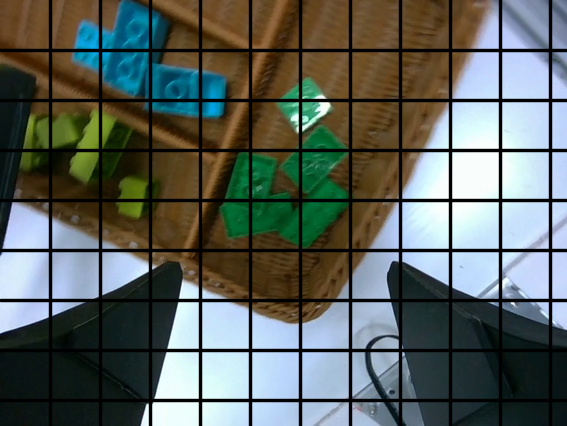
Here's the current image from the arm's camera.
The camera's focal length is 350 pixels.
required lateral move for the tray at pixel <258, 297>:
left
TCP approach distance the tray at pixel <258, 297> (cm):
5.9
